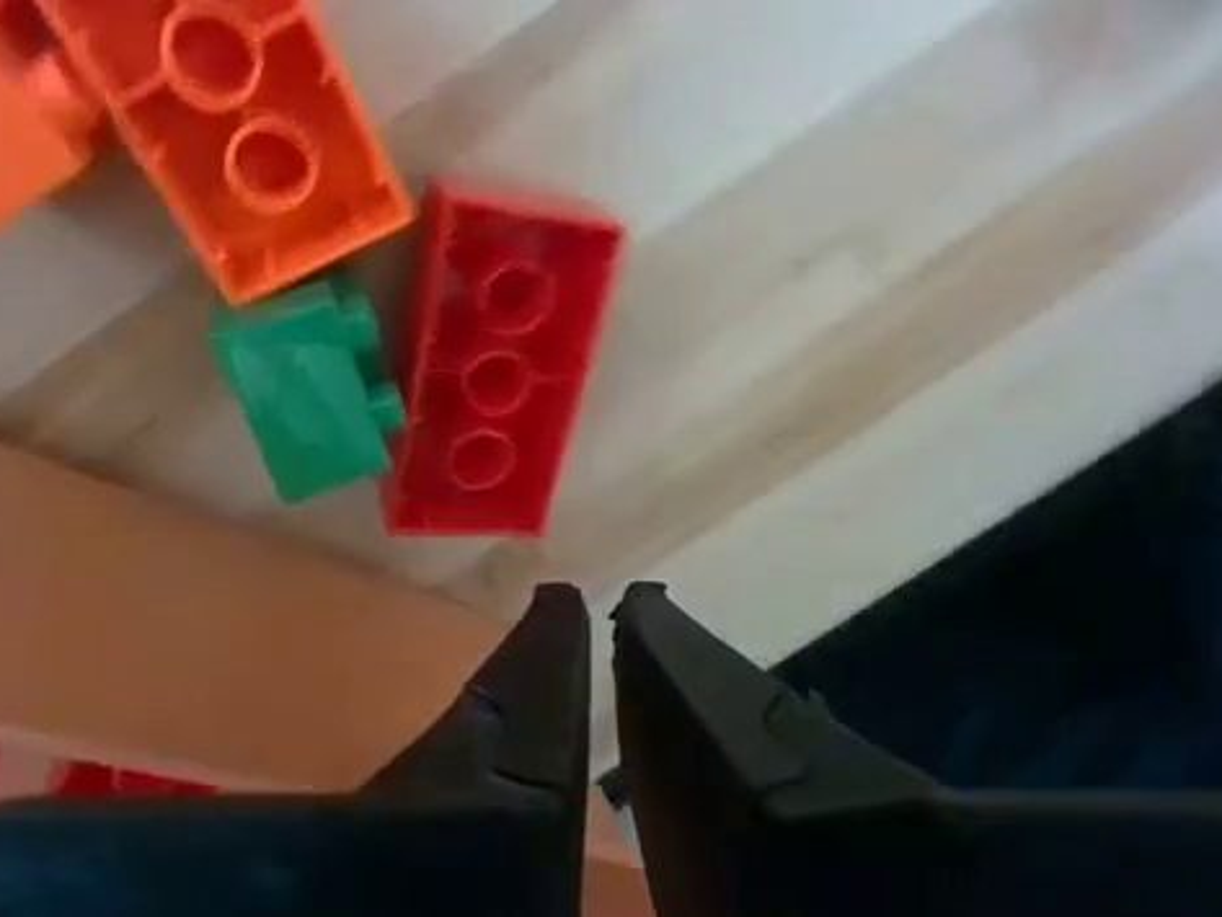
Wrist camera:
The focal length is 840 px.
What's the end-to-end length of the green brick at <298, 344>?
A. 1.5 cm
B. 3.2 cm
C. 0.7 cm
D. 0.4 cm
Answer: B
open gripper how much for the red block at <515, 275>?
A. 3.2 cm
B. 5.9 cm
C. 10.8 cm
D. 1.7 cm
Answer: A
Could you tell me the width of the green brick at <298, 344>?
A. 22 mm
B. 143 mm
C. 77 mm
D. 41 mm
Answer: A
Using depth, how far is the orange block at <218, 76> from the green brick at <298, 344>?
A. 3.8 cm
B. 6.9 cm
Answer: A
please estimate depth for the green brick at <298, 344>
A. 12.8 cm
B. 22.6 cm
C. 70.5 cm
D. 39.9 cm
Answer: A
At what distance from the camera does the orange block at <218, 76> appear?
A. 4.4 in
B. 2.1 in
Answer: A
